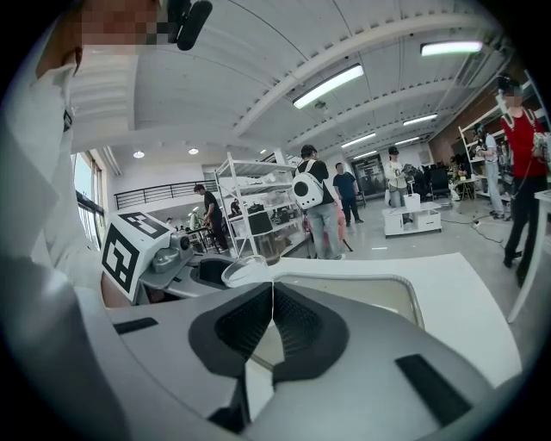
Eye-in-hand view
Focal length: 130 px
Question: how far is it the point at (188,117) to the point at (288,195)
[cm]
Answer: 249 cm.

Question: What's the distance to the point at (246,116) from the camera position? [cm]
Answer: 214 cm.

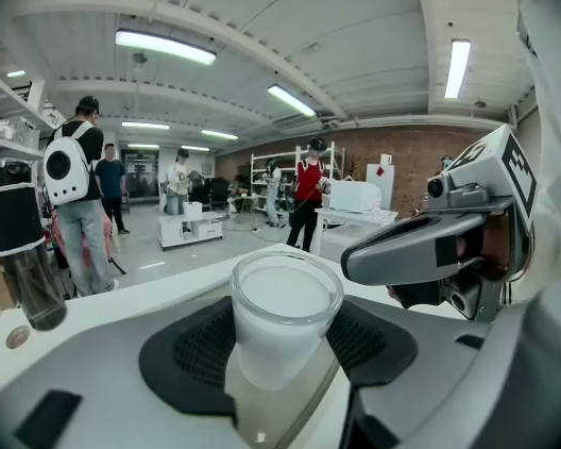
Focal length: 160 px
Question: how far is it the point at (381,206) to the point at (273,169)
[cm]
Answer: 278 cm.

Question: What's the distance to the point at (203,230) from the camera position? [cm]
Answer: 248 cm.

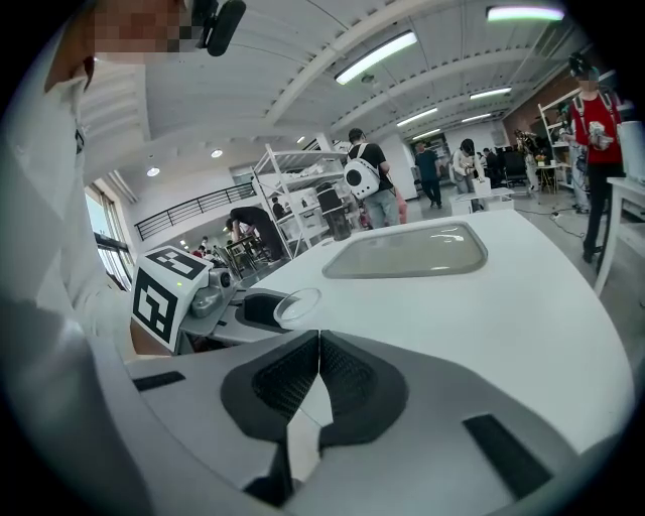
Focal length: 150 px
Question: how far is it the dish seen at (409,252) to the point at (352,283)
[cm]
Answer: 15 cm.

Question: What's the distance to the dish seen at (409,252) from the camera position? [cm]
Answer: 32 cm.

